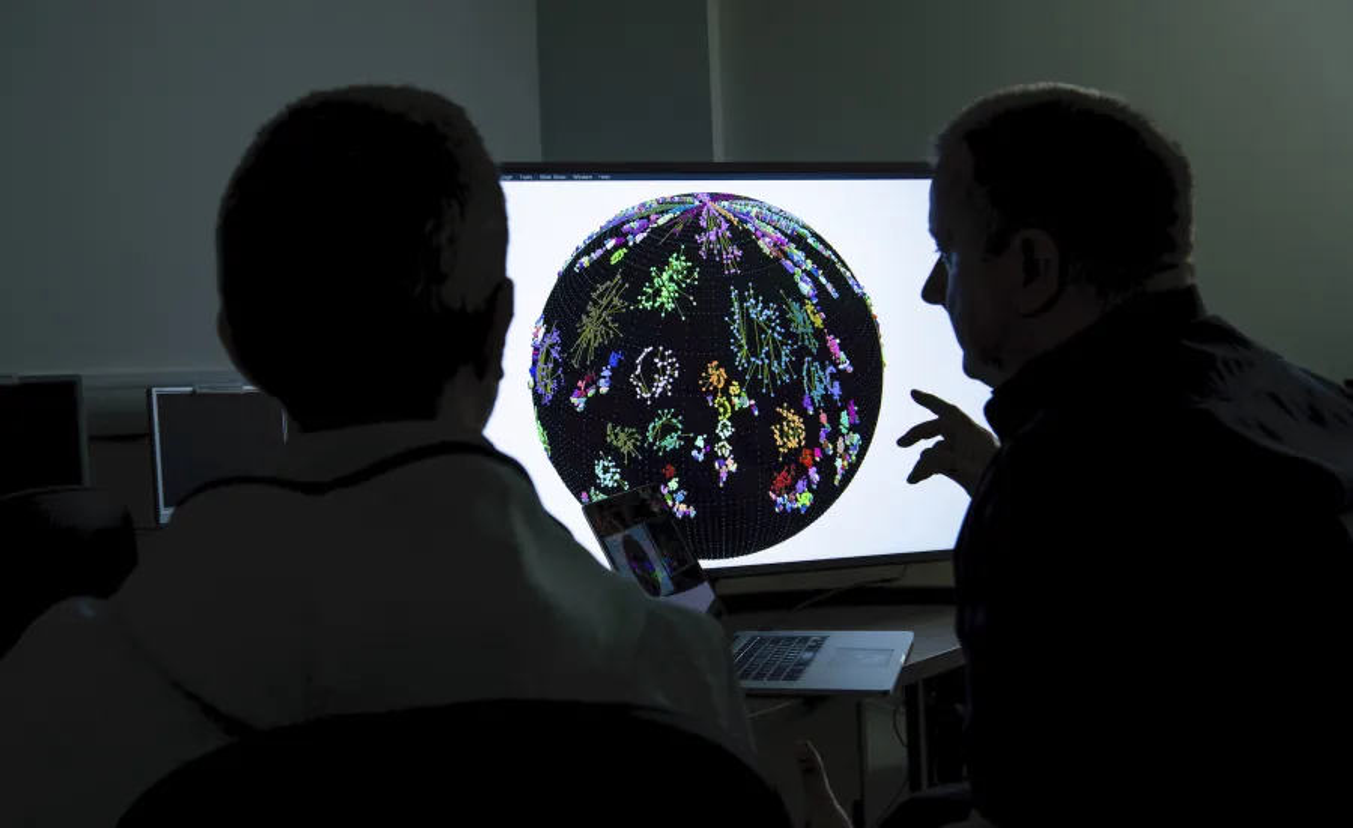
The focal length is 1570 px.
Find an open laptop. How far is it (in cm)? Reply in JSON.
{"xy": [752, 652], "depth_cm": 197.5}
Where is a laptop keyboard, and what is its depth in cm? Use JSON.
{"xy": [776, 657], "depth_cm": 194.7}
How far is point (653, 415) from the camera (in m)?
2.165
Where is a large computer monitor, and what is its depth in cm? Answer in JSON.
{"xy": [767, 341], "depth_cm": 221.0}
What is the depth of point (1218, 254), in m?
2.883
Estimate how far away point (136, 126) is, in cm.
259.4
